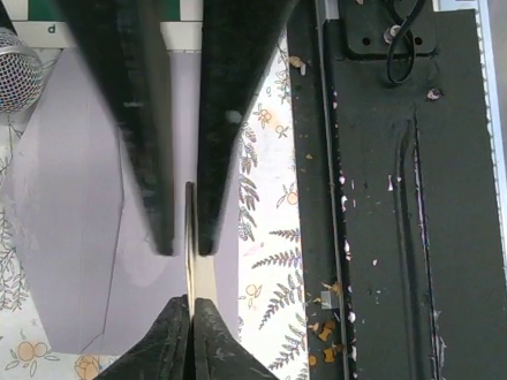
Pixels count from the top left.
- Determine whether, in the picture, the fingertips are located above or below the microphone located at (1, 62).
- below
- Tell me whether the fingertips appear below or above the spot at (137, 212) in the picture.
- below
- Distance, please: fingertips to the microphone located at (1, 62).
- 0.240 m
